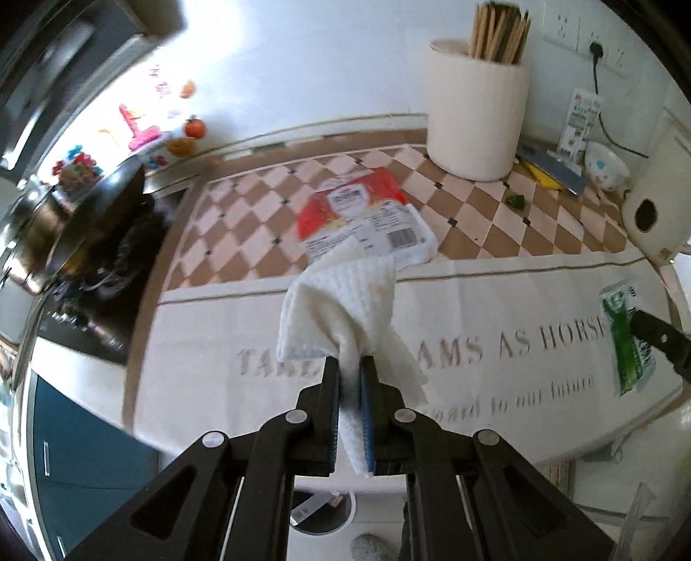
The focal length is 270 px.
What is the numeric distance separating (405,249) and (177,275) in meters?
0.347

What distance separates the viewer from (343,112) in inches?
17.93

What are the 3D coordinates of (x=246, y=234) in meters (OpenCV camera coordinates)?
(-0.150, -0.071, 0.385)

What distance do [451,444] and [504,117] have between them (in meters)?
0.409

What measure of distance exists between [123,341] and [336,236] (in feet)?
1.269

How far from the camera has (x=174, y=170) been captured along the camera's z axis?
535 mm

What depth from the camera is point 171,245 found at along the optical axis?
410 mm

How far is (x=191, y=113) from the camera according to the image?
424 millimetres

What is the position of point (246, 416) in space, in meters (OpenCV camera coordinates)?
(-0.105, 0.143, 0.244)

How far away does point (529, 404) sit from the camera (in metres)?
0.200

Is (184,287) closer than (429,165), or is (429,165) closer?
(184,287)

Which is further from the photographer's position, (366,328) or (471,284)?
(471,284)

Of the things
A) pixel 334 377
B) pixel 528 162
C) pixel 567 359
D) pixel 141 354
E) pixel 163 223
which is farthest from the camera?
pixel 163 223

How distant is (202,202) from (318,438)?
0.523 m

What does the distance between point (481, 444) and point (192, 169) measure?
27.61 inches

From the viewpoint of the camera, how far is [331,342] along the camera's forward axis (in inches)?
4.98

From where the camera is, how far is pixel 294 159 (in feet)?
1.540

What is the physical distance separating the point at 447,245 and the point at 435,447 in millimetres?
288

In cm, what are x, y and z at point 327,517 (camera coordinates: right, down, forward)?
(-5.9, 75.3, 60.5)

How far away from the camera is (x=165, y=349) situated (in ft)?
0.994

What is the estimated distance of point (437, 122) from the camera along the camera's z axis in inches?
13.47

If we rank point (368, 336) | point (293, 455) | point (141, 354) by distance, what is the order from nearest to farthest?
point (293, 455), point (368, 336), point (141, 354)

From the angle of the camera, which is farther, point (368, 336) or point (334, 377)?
point (368, 336)
